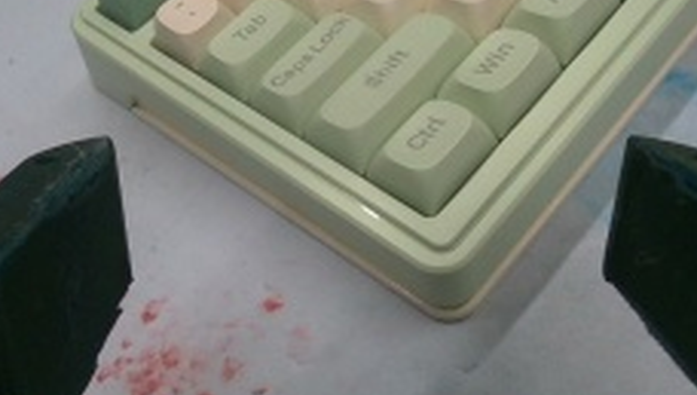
Measured from the camera, the spot at (65, 102) is 21.9 centimeters away.
The distance from the camera to the spot at (209, 44) minus the distance to the spot at (530, 368) comes out to 3.6 centimeters.
From the look of it, the spot at (142, 316) is 16.3 centimeters from the camera.
The spot at (634, 4) appears at a camera distance of 15.1 centimeters.
